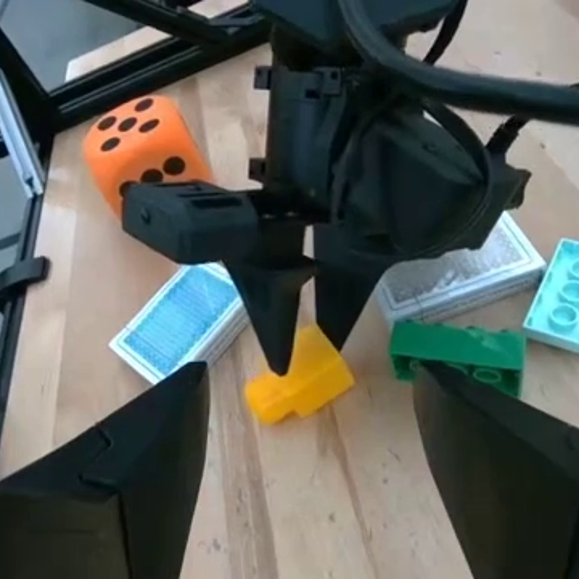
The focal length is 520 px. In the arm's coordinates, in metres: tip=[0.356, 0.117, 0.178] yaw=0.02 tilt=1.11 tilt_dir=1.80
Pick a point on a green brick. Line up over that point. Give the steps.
Green brick: pixel (462, 353)
Where the gripper would land: (433, 568)
Gap right in the picture ≈ 0.037 m
Gap up in the picture ≈ 0.086 m
Picture right, in the arm's axes = (cos(yaw), sin(yaw)) = (cos(0.02), sin(0.02)) = (1.000, 0.020)
Picture up, in the arm's axes = (-sin(yaw), cos(yaw)) = (-0.020, 1.000)
Move = gap right × picture right + gap up × picture up = 0.037 × (1.000, 0.020) + 0.086 × (-0.020, 1.000) = (0.035, 0.087) m
Target = tip + move = (0.356, 0.117) + (0.035, 0.087) = (0.391, 0.204) m
Length of the move = √(0.035² + 0.087²) = 0.094 m
Lined up before moving (within 0.02 m)? 0.094 ≥ 0.02, so no
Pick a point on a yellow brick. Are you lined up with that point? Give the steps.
Yellow brick: pixel (298, 386)
Where the gripper would land: (433, 568)
Gap right in the picture ≈ -0.049 m
Gap up in the picture ≈ 0.087 m
Picture right, in the arm's axes = (cos(yaw), sin(yaw)) = (cos(0.02), sin(0.02)) = (1.000, 0.020)
Picture up, in the arm's axes = (-sin(yaw), cos(yaw)) = (-0.020, 1.000)
Move = gap right × picture right + gap up × picture up = -0.049 × (1.000, 0.020) + 0.087 × (-0.020, 1.000) = (-0.051, 0.086) m
Target = tip + move = (0.356, 0.117) + (-0.051, 0.086) = (0.305, 0.203) m
Length of the move = √((-0.051)² + 0.086²) = 0.100 m
Lined up (within 0.02 m)? 0.100 ≥ 0.02, so no
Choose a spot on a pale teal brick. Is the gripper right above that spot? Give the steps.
Pale teal brick: pixel (570, 290)
Where the gripper would land: (433, 568)
Gap right in the picture ≈ 0.100 m
Gap up in the picture ≈ 0.126 m
Picture right, in the arm's axes = (cos(yaw), sin(yaw)) = (cos(0.02), sin(0.02)) = (1.000, 0.020)
Picture up, in the arm's axes = (-sin(yaw), cos(yaw)) = (-0.020, 1.000)
Move = gap right × picture right + gap up × picture up = 0.100 × (1.000, 0.020) + 0.126 × (-0.020, 1.000) = (0.097, 0.128) m
Target = tip + move = (0.356, 0.117) + (0.097, 0.128) = (0.453, 0.245) m
Length of the move = √(0.097² + 0.128²) = 0.161 m
Lined up (within 0.02 m)? 0.161 ≥ 0.02, so no
